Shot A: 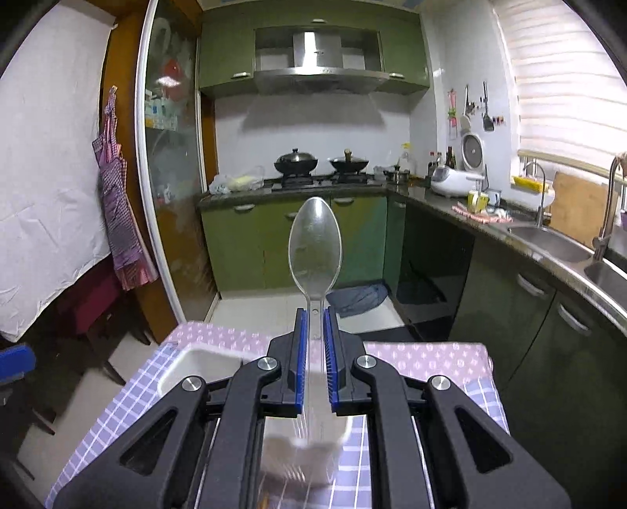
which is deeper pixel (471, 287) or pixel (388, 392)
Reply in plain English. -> Pixel (471, 287) is farther.
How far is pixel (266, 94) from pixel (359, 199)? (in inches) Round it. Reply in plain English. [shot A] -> Approximately 47 inches.
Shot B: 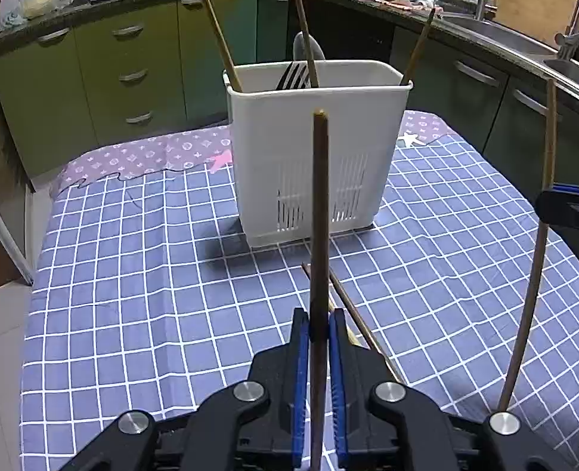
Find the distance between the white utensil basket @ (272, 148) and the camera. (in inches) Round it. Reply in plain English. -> 11 inches, roughly.
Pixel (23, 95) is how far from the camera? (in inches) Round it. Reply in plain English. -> Depth: 47 inches.
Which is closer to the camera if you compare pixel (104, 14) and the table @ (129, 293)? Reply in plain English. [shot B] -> The closer one is the table @ (129, 293).
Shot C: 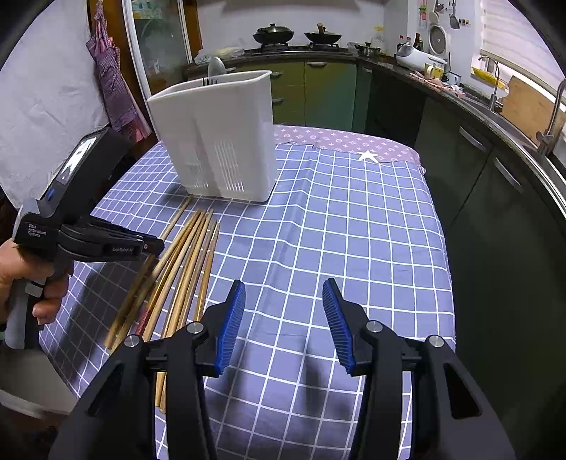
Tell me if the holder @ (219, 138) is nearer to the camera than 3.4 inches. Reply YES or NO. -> NO
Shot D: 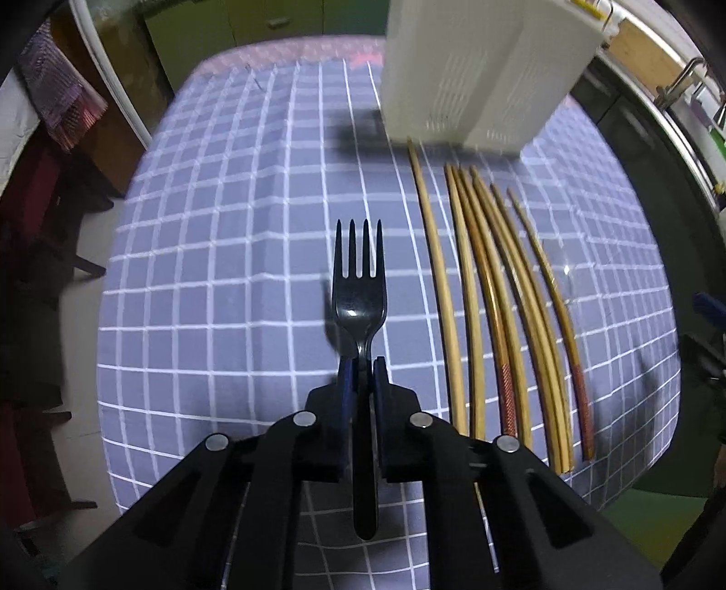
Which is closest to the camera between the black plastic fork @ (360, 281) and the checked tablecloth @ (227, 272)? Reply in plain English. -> It's the black plastic fork.
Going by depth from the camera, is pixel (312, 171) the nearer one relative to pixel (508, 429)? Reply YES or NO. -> NO
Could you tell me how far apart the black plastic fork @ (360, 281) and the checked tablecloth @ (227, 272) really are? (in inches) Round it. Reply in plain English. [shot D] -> Roughly 4 inches in a straight line.
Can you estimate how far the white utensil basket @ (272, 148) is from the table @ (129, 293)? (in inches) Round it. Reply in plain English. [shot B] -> About 7 inches, straight-line.
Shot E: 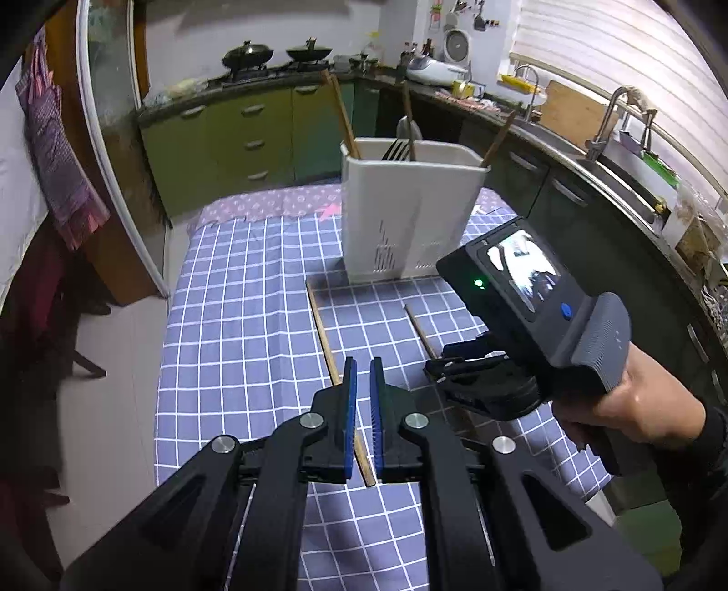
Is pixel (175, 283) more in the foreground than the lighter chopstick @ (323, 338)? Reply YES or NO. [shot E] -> NO
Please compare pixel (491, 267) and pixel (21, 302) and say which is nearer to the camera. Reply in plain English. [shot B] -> Pixel (491, 267), I think.
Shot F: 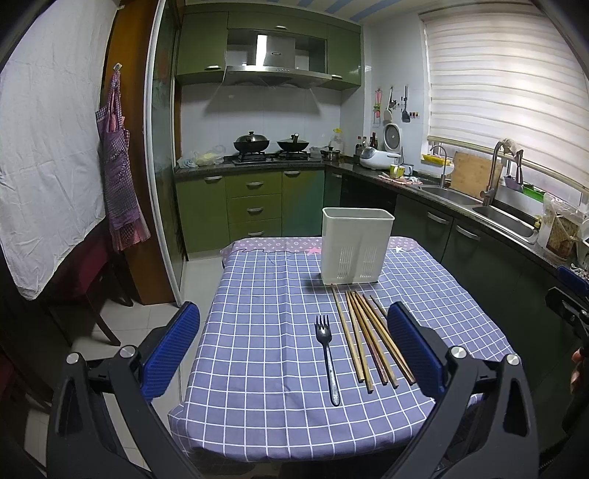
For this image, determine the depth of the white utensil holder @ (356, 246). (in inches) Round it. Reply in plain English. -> Close to 18 inches.
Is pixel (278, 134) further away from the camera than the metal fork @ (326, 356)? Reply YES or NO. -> YES
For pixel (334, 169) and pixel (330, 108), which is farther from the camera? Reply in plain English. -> Pixel (330, 108) lies farther out.
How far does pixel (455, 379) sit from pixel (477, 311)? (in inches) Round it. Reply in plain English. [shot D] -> 2 inches or so.
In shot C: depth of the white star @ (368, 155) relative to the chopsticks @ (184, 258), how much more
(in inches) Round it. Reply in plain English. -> Around 4 inches, I think.
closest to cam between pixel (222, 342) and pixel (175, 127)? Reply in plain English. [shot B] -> Pixel (222, 342) is closer.
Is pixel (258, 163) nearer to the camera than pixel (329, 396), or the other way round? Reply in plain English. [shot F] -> Closer: pixel (329, 396)
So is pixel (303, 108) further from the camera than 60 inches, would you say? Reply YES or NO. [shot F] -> YES
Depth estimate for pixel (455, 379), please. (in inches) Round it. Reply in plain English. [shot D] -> Somewhere near 6 inches.
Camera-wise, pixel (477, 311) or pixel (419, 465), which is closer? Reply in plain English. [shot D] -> That's pixel (419, 465).
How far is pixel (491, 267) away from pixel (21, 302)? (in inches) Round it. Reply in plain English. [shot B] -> About 57 inches, straight-line.
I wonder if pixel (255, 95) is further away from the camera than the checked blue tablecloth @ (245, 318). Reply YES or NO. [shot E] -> YES
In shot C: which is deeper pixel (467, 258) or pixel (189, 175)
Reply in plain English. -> Pixel (467, 258) lies farther out.
